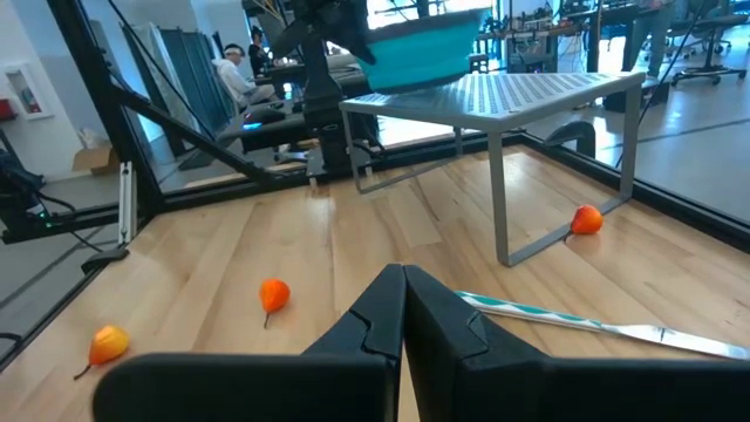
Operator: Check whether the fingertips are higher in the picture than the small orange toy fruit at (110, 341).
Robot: yes
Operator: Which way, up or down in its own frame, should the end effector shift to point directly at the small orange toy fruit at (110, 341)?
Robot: down
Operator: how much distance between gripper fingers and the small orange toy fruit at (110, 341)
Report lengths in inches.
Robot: approximately 14.5 inches
